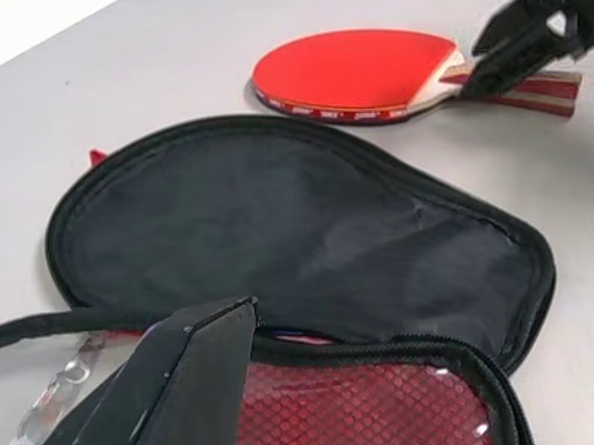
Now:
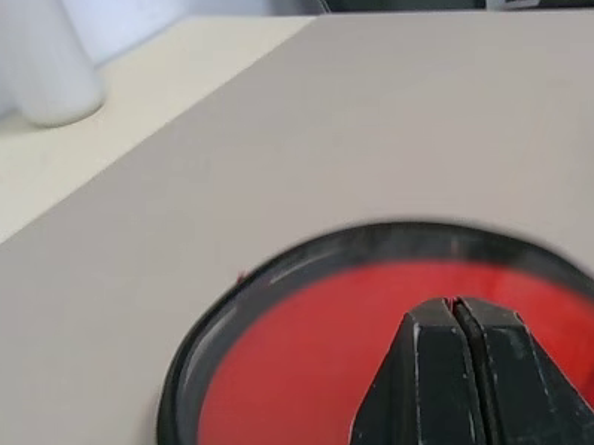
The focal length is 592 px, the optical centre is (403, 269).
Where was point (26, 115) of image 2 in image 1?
out of view
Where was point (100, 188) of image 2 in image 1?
out of view
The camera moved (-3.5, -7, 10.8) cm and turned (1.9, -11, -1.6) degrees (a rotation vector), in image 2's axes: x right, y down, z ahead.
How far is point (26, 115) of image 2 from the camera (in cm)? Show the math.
Match in image 1: out of view, so can't triangulate
Depth by eye ≈ 58.3 cm
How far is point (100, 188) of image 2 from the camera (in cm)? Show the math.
Match in image 1: out of view, so can't triangulate
Depth by eye ≈ 44.0 cm
